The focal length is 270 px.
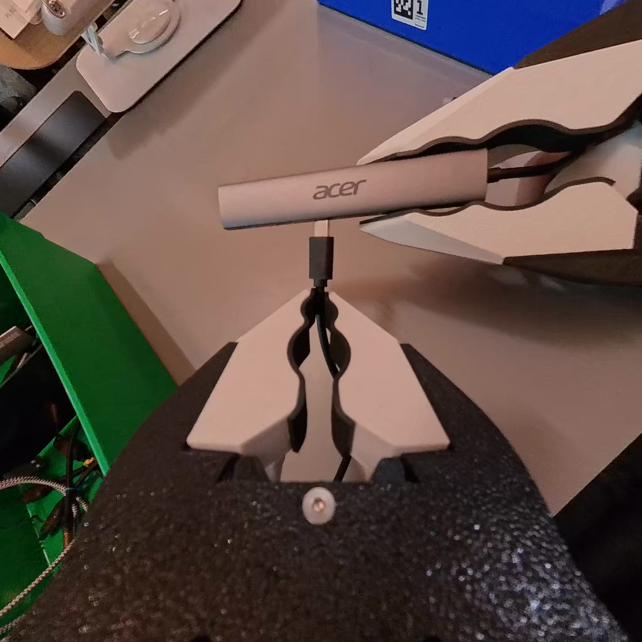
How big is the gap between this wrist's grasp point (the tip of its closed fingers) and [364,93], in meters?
0.243

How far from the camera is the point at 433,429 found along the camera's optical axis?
0.223ft

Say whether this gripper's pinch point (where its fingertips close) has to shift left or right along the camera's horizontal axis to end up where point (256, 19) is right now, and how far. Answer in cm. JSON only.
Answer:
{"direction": "left", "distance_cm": 7.7}

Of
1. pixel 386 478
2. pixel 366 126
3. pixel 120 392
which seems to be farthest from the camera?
pixel 366 126

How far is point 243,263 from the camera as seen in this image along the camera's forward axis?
257mm

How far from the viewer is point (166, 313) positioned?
0.872 ft

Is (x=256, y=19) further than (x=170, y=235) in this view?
Yes

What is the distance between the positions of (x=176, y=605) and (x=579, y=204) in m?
0.157

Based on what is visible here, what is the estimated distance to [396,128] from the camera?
0.819 ft

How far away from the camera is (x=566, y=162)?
0.122 m

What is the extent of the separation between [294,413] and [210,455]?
22mm

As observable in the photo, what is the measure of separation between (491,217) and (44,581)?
403mm

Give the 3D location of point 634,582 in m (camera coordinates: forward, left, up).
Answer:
(0.166, -0.193, -0.161)

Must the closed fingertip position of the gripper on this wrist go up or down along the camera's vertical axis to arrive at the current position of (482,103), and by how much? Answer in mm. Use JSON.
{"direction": "up", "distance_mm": 69}

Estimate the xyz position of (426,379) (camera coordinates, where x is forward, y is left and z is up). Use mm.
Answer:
(82, -32, -18)

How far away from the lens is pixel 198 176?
0.293 m

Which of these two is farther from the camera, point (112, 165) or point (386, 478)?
point (112, 165)

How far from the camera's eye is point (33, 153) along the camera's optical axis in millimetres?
369

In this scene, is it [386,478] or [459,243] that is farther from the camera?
[459,243]

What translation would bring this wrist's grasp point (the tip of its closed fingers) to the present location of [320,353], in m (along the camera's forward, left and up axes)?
(0.070, 0.000, -0.041)

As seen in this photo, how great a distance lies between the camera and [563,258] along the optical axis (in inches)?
4.12

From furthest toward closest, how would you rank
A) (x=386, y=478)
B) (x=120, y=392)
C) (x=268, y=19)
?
1. (x=268, y=19)
2. (x=120, y=392)
3. (x=386, y=478)

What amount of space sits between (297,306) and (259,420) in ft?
0.189

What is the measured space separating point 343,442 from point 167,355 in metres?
0.235

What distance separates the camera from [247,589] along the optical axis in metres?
0.041

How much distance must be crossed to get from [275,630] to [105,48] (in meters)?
0.601

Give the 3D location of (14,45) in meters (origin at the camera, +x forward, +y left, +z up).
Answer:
(0.232, 0.264, 0.237)
